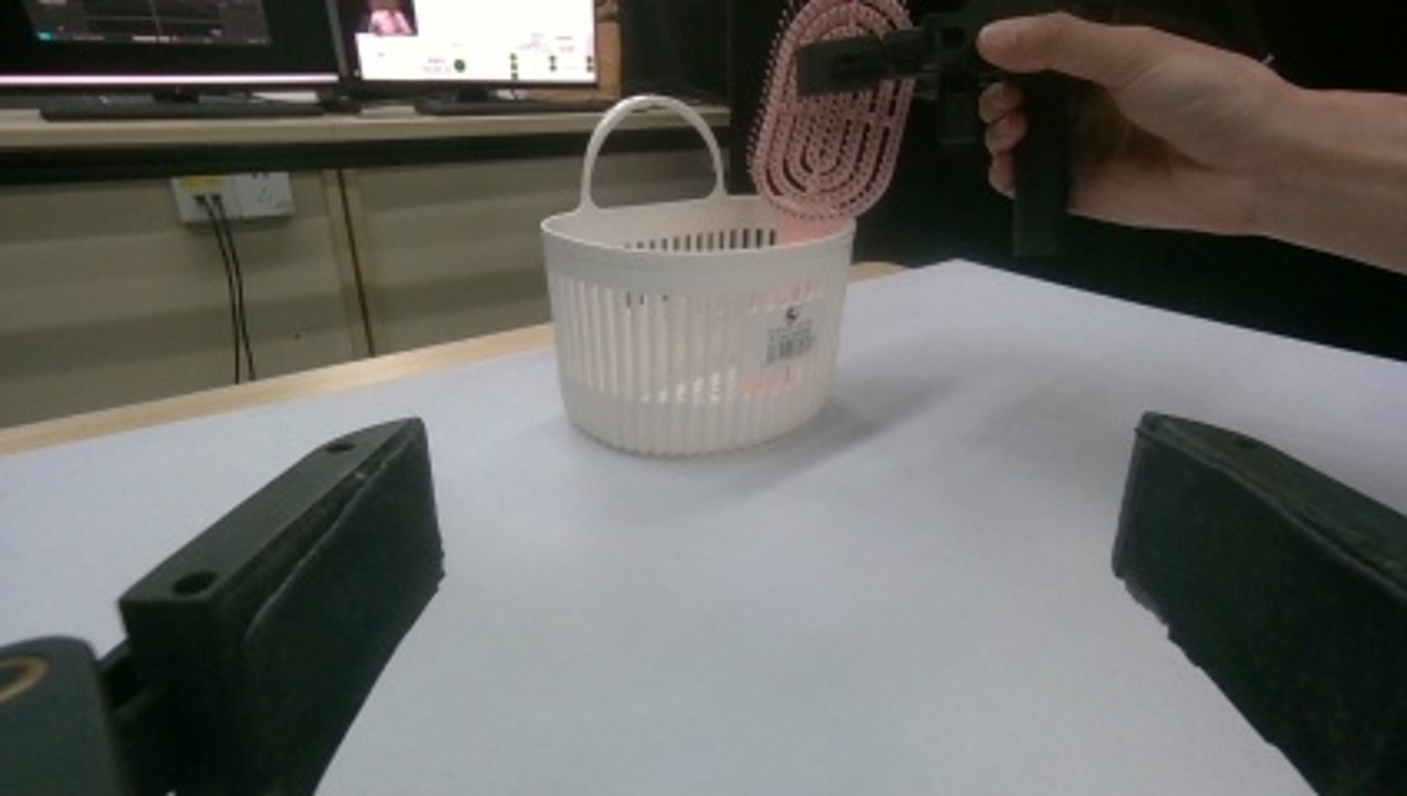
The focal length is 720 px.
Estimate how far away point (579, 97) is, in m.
1.859
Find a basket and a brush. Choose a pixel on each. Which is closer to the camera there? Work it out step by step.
Basket: at (698, 349), depth ≈ 31.4 cm
Brush: at (831, 137), depth ≈ 35.1 cm
Comparison: 31.4 < 35.1
Closer to the camera: basket
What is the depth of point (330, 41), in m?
1.523
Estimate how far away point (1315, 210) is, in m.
0.273
